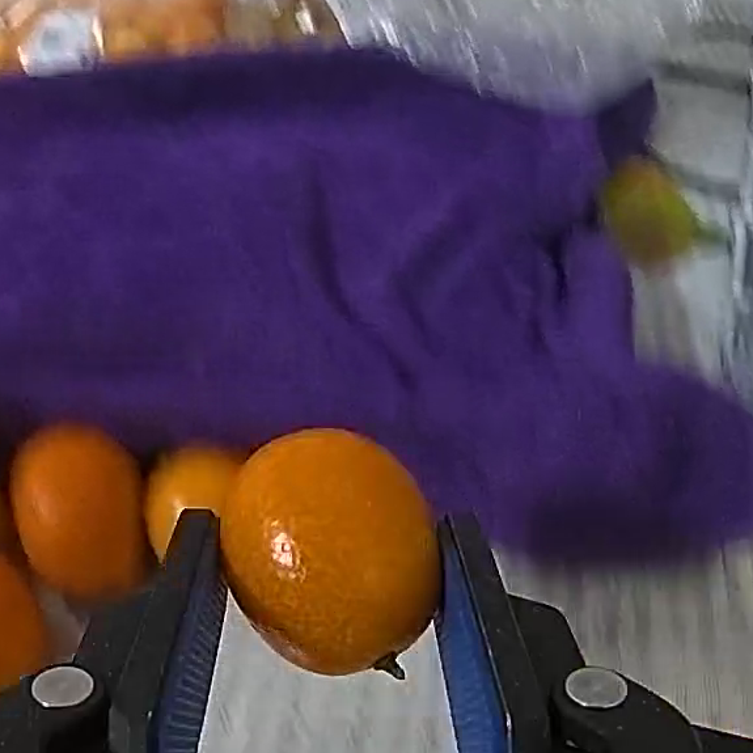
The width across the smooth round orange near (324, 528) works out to 29 mm.
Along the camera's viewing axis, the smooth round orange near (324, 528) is 105 mm out.
